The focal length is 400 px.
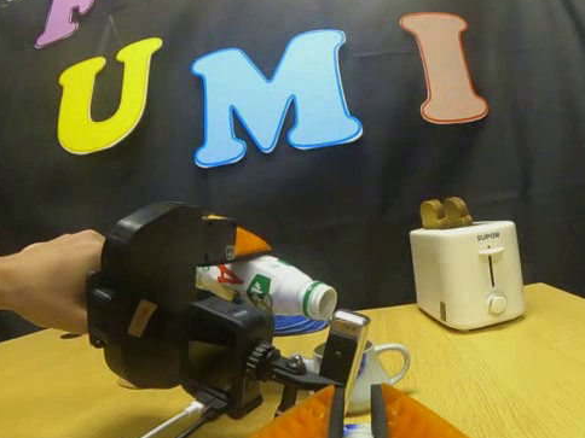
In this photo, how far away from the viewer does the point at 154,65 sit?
2.767 feet

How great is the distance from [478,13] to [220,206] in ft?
2.579

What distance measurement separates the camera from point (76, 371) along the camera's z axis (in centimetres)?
50.5

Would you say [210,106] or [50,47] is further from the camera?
[50,47]

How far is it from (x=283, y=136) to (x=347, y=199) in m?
0.196

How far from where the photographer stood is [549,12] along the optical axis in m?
0.595

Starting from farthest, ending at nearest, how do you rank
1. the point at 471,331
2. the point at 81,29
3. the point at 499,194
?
the point at 81,29, the point at 499,194, the point at 471,331

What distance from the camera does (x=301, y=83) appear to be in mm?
774

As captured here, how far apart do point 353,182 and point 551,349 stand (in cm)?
50.7

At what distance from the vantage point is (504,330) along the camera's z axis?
441mm

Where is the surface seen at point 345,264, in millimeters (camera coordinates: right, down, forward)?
(103, 103, 749)

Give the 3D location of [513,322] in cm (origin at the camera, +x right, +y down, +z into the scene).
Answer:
(30.8, 16.9, 46.0)

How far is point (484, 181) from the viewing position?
0.702 m

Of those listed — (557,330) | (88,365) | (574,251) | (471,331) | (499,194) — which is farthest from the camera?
(499,194)

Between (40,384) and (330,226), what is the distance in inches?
24.47

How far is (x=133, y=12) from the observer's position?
89.5 centimetres

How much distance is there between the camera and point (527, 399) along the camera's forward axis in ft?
0.804

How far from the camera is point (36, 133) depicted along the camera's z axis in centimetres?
85.8

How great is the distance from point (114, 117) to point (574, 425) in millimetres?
1002

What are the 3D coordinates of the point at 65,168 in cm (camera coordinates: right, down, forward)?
(-57.2, -14.3, 83.3)

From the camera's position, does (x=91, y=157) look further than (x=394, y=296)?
Yes

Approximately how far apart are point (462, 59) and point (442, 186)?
336 mm

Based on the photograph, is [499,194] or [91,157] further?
[91,157]
